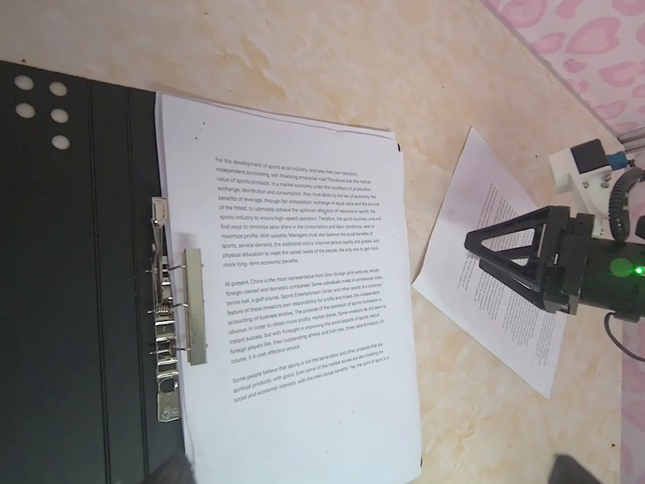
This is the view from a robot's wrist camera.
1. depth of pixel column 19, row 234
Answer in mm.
226
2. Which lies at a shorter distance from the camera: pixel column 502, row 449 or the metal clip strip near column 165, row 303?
metal clip strip near column 165, row 303
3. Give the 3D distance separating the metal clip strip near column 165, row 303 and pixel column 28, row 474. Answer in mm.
106
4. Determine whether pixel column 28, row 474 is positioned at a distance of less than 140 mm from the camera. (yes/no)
no
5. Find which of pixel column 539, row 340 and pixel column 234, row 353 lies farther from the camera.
pixel column 539, row 340
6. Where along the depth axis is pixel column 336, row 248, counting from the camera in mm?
321
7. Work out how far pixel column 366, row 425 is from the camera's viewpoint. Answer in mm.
316
